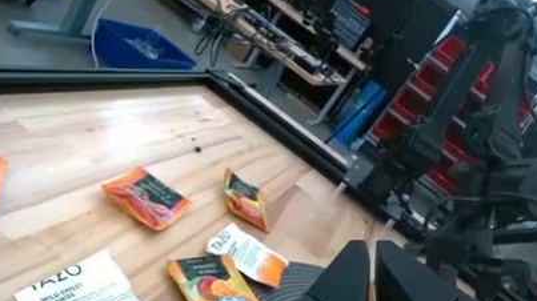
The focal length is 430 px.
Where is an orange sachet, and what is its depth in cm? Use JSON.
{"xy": [139, 192], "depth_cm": 40.3}
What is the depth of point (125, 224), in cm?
36.5
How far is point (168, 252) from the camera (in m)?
0.369
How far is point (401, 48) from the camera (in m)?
4.713
